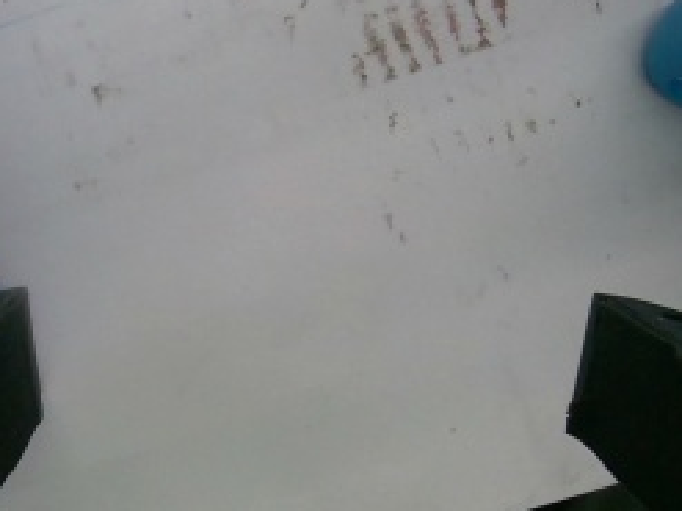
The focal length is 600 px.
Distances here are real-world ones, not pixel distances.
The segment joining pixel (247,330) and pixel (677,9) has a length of 0.229 m.
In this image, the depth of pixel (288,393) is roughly 0.290 m.
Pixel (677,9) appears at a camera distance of 0.277 m.
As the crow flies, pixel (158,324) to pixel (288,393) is 0.071 m.
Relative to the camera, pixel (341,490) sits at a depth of 0.301 m.
